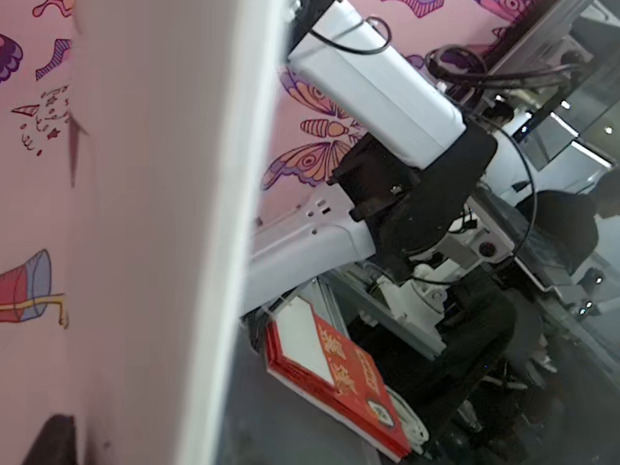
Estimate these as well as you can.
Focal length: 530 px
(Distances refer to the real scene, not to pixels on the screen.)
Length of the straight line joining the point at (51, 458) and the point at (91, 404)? 1.0 cm
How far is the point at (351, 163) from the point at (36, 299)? 43.2 cm
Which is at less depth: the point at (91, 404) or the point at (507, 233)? the point at (91, 404)
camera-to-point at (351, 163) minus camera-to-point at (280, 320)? -37.8 cm
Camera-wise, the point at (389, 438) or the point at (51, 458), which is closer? the point at (51, 458)
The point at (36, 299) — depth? 12.8 cm
